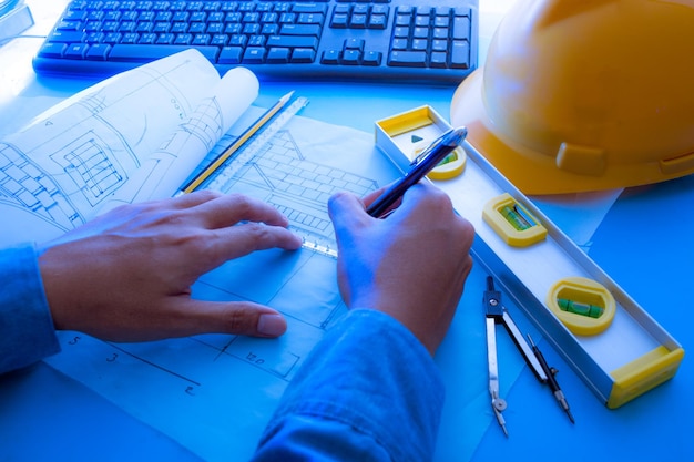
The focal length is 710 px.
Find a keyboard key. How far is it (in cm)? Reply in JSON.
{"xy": [155, 52], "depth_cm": 70.9}
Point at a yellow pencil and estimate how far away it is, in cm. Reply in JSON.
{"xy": [236, 144], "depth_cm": 62.6}
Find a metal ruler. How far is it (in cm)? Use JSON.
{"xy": [254, 146], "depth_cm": 63.2}
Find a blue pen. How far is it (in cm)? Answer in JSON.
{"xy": [418, 170], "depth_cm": 50.8}
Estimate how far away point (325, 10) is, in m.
0.72
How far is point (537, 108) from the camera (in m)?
0.54
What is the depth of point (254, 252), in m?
0.53
